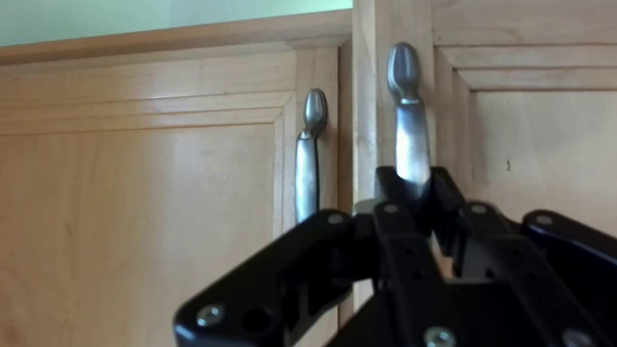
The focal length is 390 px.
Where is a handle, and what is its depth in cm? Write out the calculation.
Location: (413, 163)
Opposite edges: (396, 125), (427, 122)
Apparent size = √((427 - 396)² + (125 - 122)²) = 31 px
True size ≈ 1.3 cm
Distance from the camera = focal length · true size / apparent size = 390 · 1.3 / 31 = 16.4 cm
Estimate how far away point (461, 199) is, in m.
0.139
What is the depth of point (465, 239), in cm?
12.4
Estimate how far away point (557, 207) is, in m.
0.195
